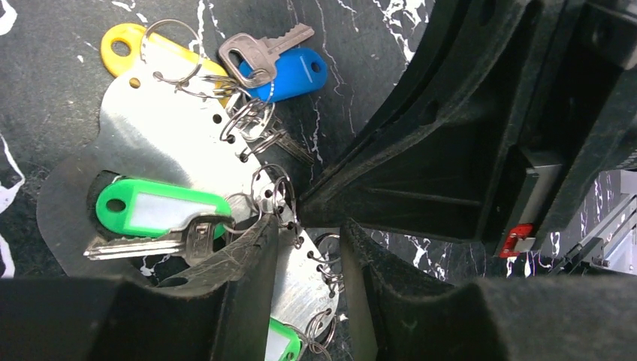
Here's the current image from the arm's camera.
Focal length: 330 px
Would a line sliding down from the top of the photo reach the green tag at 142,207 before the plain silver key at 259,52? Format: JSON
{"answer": "no"}
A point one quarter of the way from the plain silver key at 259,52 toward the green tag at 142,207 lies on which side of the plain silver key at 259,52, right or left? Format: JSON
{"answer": "left"}
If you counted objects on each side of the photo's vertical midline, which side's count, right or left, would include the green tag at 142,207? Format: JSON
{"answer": "left"}
